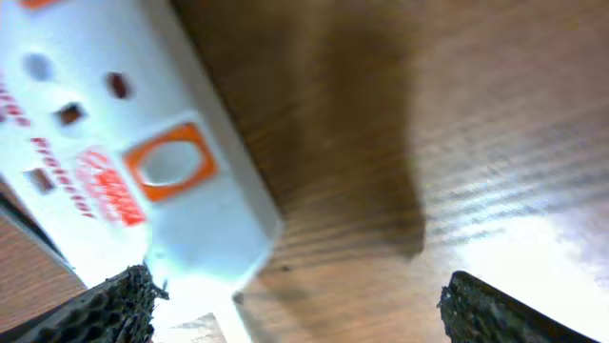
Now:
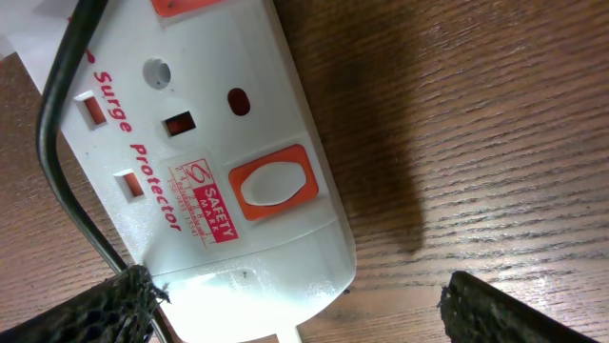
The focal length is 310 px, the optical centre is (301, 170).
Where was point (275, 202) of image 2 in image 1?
[172, 181]
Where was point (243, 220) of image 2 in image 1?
[145, 201]
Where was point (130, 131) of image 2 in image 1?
[27, 125]
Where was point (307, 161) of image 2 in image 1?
[202, 139]
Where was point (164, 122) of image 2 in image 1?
[55, 113]
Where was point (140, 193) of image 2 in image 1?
[51, 186]
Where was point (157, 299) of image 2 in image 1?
on the gripper
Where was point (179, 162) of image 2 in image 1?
[76, 151]
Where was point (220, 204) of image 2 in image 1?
[121, 188]
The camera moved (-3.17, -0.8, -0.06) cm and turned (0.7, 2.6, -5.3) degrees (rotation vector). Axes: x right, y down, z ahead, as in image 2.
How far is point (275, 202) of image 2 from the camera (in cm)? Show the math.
Same point in image 1: (172, 181)
Lens distortion: small
Corrected for the turn = (172, 181) rotated by (-0.7, -2.6, 5.3) degrees = (154, 172)
Shift in x = 154 - 275 = -121 px
Pixels from centre = 154 - 301 = -147 px
Depth = (focal length · move right - pixels from centre · move ahead) / shift = (310 · (-3.17) - (-147) · (-0.06)) / (-121) = (-982.7 - 8.82) / (-121) = -991.52 / (-121) = 8.2 cm
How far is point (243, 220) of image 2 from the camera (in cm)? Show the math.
Same point in image 1: (145, 201)
Lens distortion: small
Corrected for the turn = (145, 201) rotated by (-0.7, -2.6, 5.3) degrees = (124, 190)
Shift in x = 124 - 243 = -119 px
Pixels from centre = 124 - 301 = -177 px
Depth = (focal length · move right - pixels from centre · move ahead) / shift = (310 · (-3.17) - (-177) · (-0.06)) / (-119) = (-982.7 - 10.62) / (-119) = -993.32 / (-119) = 8.3 cm
